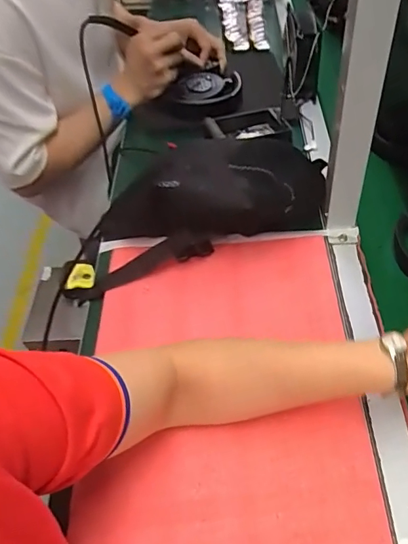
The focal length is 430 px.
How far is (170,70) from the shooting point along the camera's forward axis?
0.829m

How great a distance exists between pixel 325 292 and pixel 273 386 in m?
0.199

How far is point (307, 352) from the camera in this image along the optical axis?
37.0cm

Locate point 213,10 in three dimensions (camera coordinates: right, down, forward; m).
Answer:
(0.052, -0.617, 1.241)

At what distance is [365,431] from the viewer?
376 millimetres

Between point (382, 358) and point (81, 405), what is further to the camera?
point (382, 358)

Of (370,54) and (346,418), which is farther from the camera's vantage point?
(370,54)

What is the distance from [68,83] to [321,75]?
426 millimetres

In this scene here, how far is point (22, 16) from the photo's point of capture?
0.759m

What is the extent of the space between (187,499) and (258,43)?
36.99 inches

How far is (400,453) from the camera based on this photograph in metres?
0.363

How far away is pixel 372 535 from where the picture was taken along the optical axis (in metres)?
0.309

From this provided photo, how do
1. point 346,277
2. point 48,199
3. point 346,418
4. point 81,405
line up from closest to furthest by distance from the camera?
point 81,405, point 346,418, point 346,277, point 48,199

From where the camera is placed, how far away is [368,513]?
324mm

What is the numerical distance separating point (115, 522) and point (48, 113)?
66.5 cm

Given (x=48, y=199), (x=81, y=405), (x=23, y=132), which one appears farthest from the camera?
(x=48, y=199)

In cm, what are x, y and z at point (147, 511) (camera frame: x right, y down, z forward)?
(-4.7, 20.7, 35.4)

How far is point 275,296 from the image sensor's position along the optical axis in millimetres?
551

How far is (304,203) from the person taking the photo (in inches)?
25.68

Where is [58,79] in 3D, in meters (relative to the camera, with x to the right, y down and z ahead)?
(-0.215, -0.290, 0.846)

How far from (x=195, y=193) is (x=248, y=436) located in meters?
0.296

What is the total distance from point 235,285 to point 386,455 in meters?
0.282

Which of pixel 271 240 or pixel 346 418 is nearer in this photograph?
pixel 346 418
